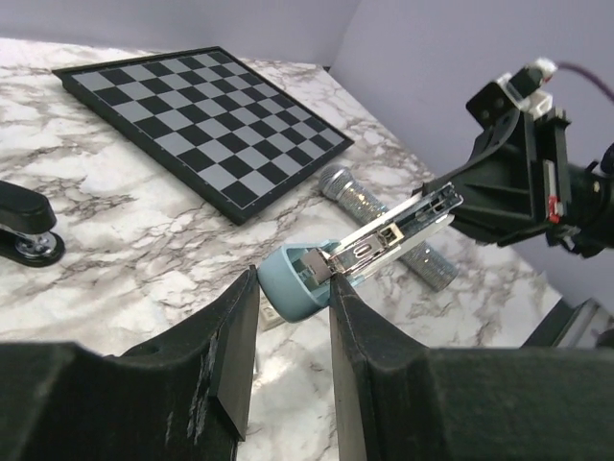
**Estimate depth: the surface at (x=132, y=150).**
45.6 centimetres

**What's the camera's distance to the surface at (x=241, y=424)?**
11.0 centimetres

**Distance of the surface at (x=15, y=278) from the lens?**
30.6 centimetres

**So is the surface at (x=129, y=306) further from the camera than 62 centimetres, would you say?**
no

